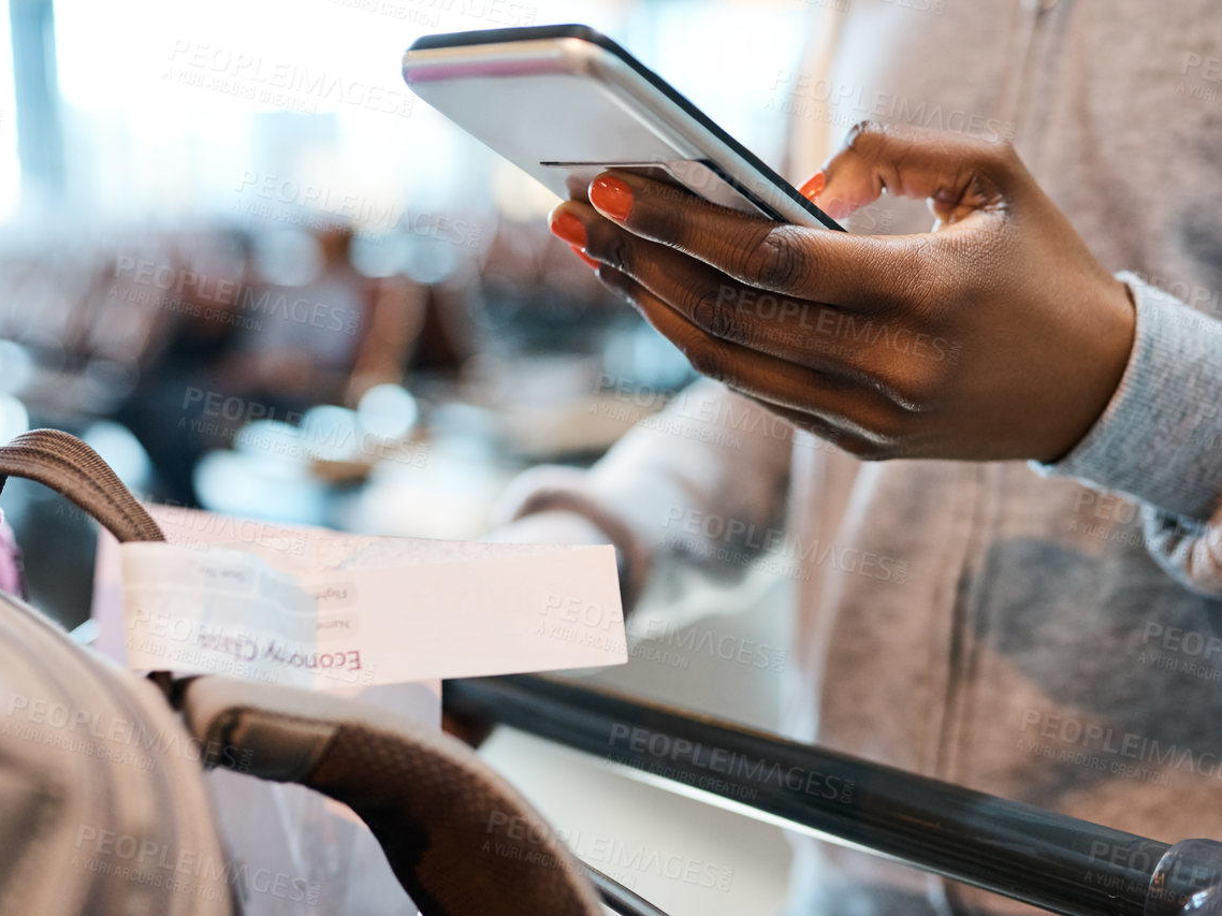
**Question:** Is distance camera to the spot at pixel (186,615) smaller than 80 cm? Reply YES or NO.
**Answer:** YES

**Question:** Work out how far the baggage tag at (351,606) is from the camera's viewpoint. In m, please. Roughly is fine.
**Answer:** 0.39 m

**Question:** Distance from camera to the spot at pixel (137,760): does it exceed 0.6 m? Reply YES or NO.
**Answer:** NO

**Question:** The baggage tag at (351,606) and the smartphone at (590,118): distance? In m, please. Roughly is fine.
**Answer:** 0.16 m

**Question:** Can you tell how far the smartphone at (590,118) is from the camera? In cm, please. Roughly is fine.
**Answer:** 37 cm

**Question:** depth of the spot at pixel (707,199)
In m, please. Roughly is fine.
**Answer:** 0.41 m

